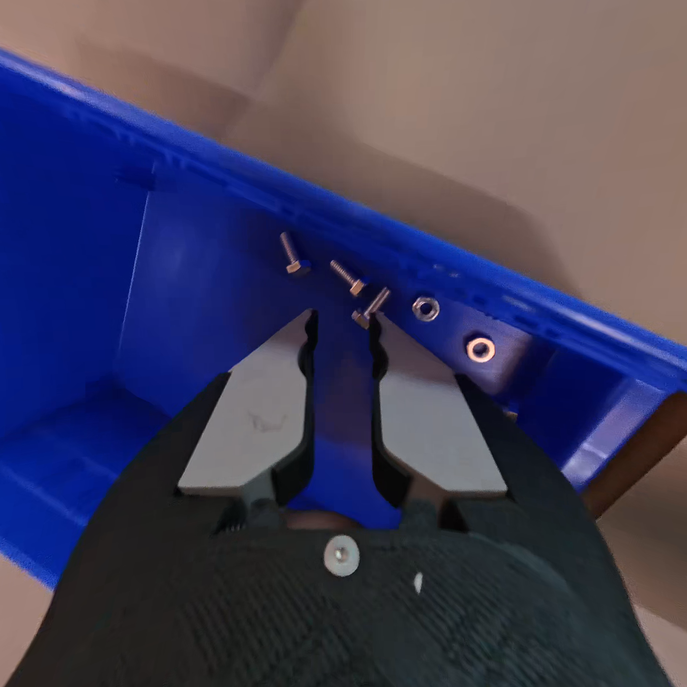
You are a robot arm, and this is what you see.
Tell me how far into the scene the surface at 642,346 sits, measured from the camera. 66 millimetres.
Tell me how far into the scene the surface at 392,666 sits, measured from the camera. 40 millimetres.
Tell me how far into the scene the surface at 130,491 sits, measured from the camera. 63 millimetres.
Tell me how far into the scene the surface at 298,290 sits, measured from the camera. 188 millimetres.
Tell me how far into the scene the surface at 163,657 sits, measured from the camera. 40 millimetres.
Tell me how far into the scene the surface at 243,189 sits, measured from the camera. 112 millimetres.
